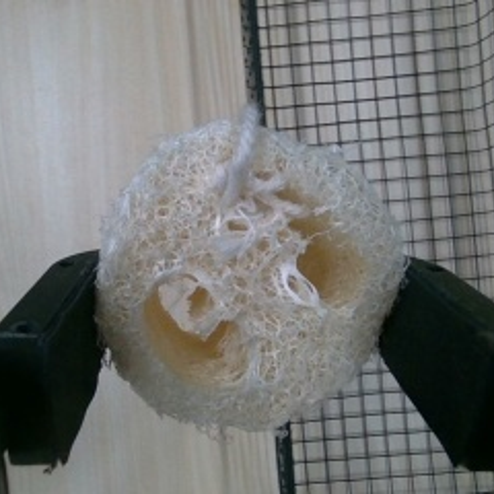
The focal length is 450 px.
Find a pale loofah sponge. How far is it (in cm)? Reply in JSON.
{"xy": [252, 262], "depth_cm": 7.3}
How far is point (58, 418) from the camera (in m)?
0.07
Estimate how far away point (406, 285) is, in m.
0.08
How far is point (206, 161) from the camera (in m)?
0.07
